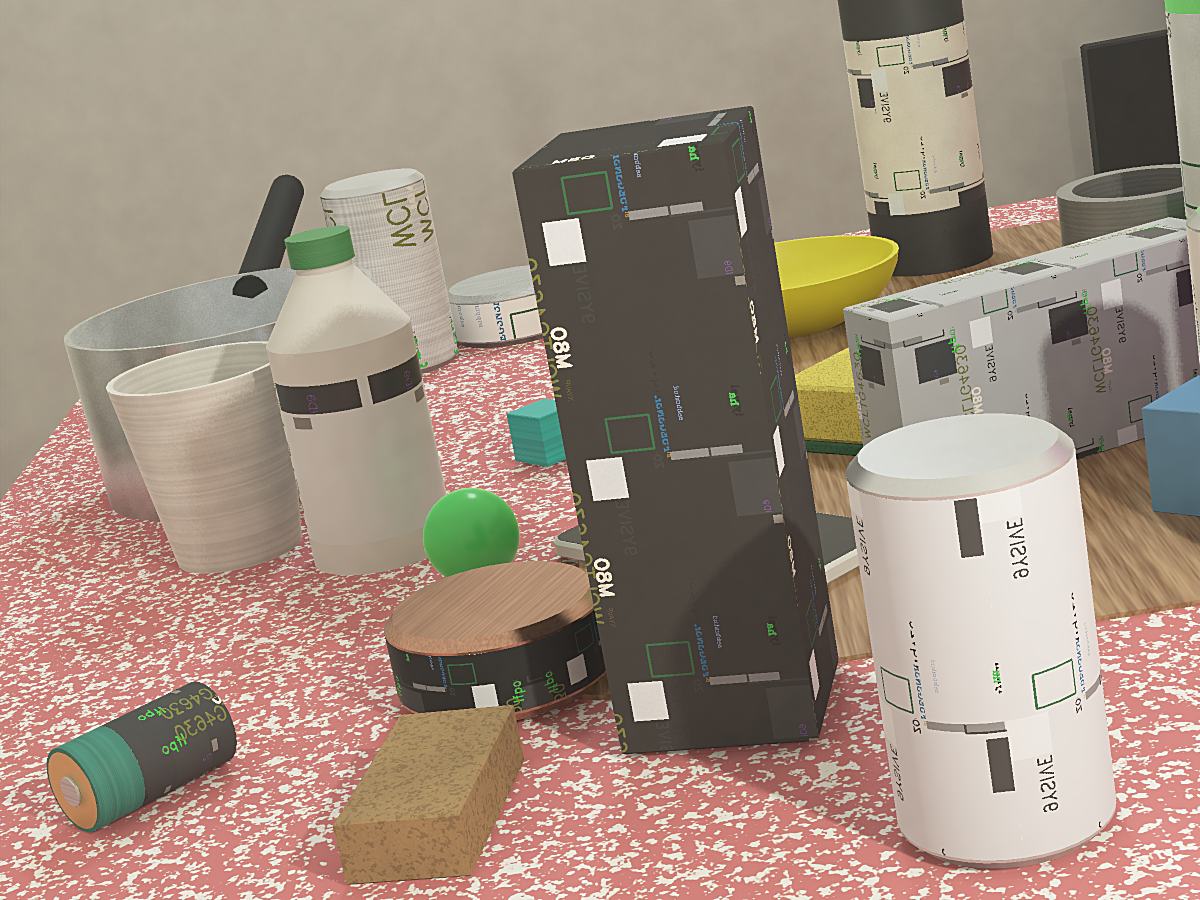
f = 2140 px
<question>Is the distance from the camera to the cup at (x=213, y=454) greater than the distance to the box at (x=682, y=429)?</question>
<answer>yes</answer>
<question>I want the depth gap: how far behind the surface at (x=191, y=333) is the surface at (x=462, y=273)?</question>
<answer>2.45 metres farther.</answer>
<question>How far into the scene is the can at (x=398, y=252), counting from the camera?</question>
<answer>The depth is 1.32 metres.</answer>
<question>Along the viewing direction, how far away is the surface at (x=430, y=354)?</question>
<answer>It's roughly 1.34 metres from the lens.</answer>
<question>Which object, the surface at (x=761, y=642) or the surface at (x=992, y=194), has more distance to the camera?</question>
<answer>Looks like the surface at (x=992, y=194).</answer>
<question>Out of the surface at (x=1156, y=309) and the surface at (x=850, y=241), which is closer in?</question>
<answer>The surface at (x=1156, y=309) is closer to the camera.</answer>
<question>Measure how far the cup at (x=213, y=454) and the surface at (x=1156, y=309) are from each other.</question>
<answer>Estimated: 0.44 metres.</answer>
